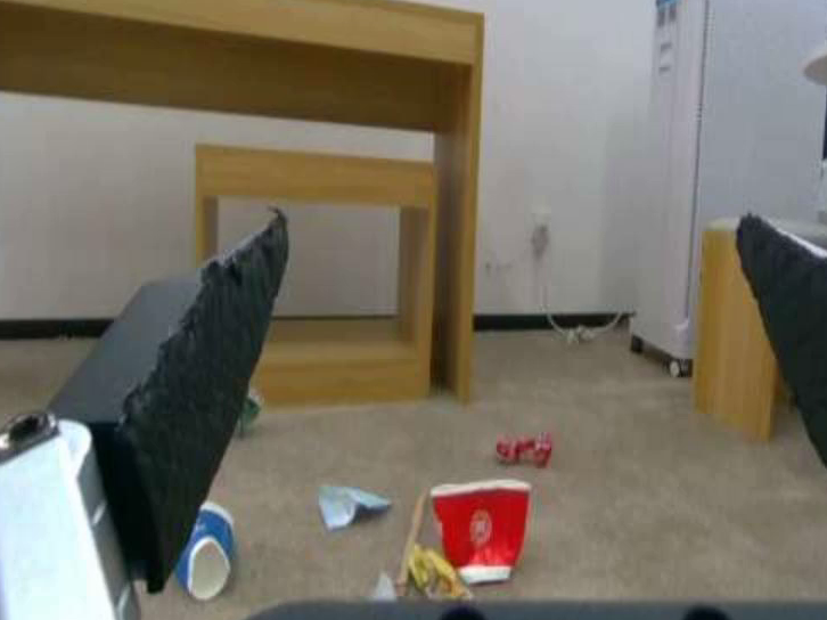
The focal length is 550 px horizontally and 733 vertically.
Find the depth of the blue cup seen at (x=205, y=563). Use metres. 0.758m
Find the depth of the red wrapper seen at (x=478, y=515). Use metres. 0.849m
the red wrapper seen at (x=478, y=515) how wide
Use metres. 0.135m
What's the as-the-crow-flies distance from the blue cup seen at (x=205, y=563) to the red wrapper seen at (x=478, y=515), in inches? 15.5in
